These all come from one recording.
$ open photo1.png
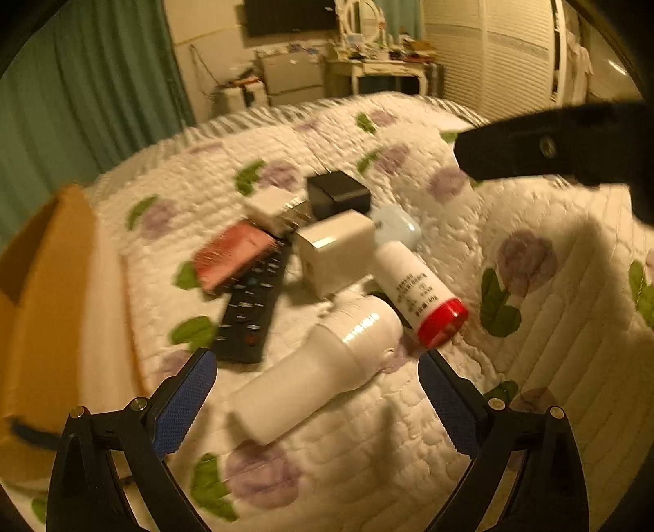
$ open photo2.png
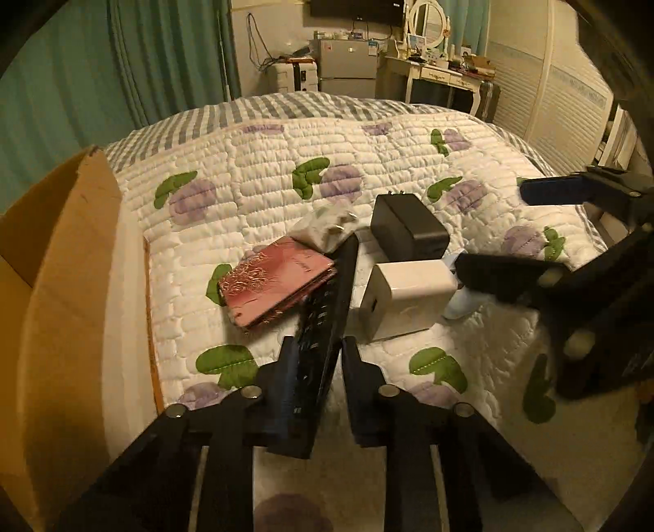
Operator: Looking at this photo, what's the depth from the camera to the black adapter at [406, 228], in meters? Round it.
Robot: The camera is separated from the black adapter at [406, 228] by 0.18 meters.
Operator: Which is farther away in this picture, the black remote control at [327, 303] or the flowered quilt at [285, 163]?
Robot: In this photo, of the black remote control at [327, 303] and the flowered quilt at [285, 163], the more distant one is the flowered quilt.
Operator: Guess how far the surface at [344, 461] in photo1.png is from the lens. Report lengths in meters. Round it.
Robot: Relative to the camera, the surface at [344, 461] in photo1.png sits at a depth of 0.11 meters.
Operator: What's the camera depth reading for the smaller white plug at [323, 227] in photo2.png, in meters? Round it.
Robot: The distance from the camera to the smaller white plug at [323, 227] in photo2.png is 0.18 meters.
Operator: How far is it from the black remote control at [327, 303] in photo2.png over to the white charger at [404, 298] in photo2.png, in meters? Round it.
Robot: Measured point to point, the black remote control at [327, 303] in photo2.png and the white charger at [404, 298] in photo2.png are 0.05 meters apart.
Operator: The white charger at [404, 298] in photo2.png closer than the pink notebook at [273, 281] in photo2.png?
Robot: yep
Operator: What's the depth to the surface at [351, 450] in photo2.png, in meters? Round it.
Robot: The surface at [351, 450] in photo2.png appears at a camera distance of 0.12 meters.
